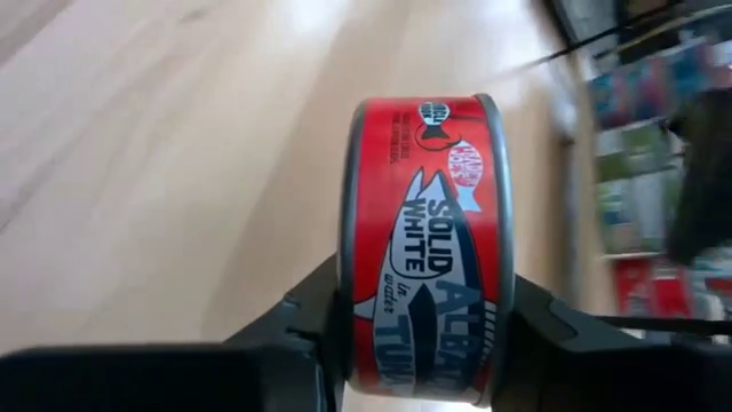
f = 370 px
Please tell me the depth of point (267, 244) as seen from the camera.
Depth: 17.0 cm.
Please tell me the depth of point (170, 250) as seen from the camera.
Depth: 14.1 cm.
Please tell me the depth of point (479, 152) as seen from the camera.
Depth: 7.5 cm.
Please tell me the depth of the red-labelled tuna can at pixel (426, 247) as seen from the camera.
Depth: 7.0 cm.
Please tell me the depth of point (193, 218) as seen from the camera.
Depth: 14.9 cm.
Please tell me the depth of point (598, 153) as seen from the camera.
Depth: 44.8 cm.
